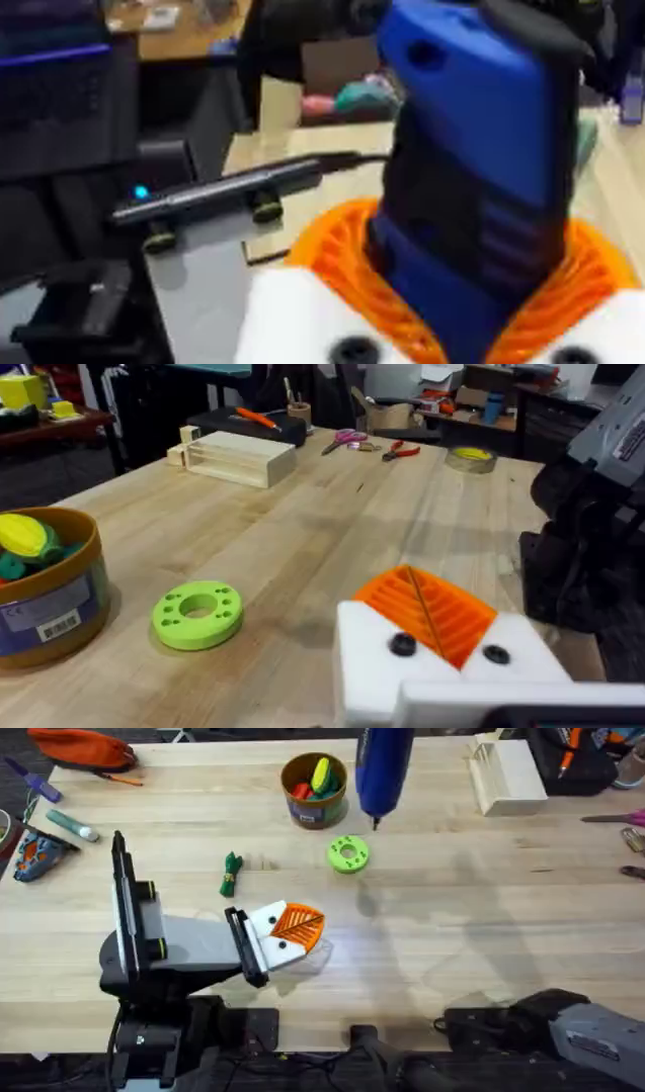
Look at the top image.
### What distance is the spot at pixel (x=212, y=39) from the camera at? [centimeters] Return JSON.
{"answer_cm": 156.7}

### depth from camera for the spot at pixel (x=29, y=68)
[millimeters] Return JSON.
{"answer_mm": 1202}

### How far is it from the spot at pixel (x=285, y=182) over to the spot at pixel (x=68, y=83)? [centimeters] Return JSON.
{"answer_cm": 82.4}

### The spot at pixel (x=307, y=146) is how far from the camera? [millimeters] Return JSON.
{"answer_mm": 1024}

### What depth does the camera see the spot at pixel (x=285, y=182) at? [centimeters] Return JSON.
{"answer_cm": 45.5}

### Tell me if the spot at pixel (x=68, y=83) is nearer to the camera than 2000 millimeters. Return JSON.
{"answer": true}

